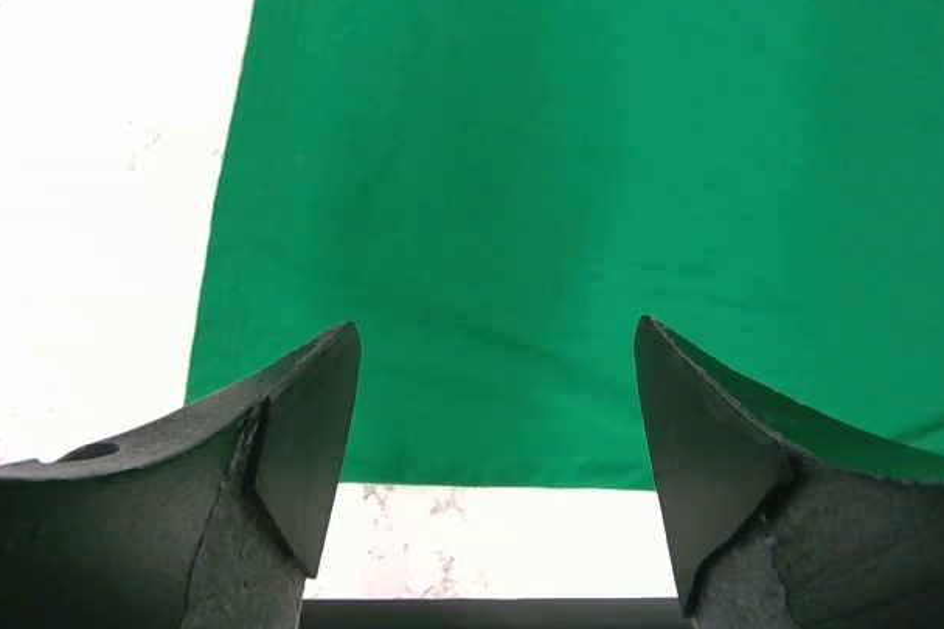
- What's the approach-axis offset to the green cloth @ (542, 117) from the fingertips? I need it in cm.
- approx. 17.3 centimeters
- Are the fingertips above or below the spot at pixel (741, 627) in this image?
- above
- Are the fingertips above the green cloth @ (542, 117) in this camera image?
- no
